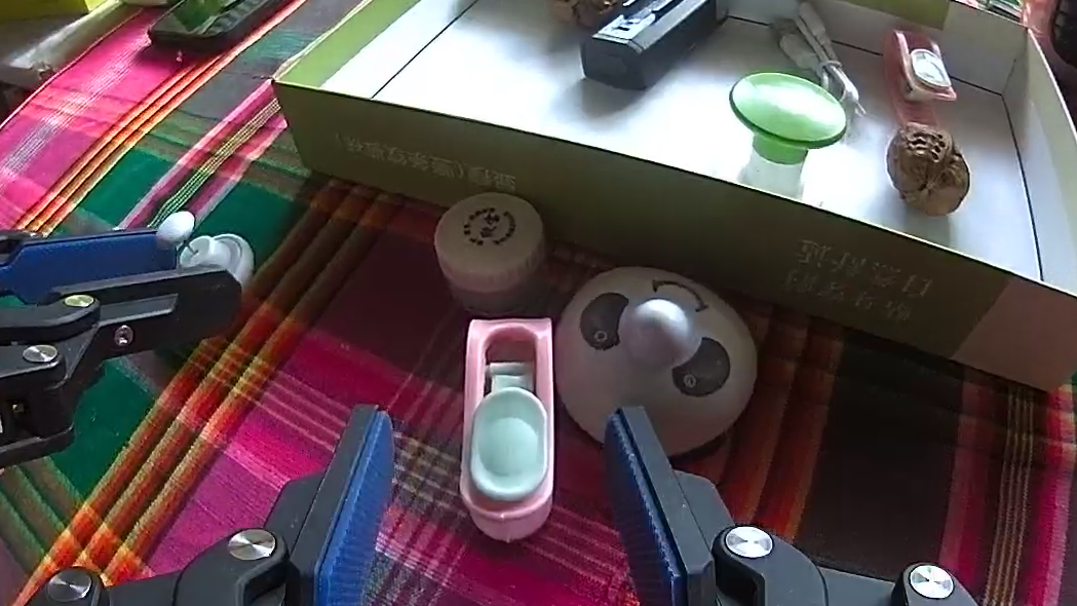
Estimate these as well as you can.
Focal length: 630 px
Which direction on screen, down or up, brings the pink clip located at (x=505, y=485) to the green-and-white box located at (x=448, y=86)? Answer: up
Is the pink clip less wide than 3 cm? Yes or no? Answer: yes
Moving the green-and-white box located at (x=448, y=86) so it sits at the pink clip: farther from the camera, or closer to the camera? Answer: closer
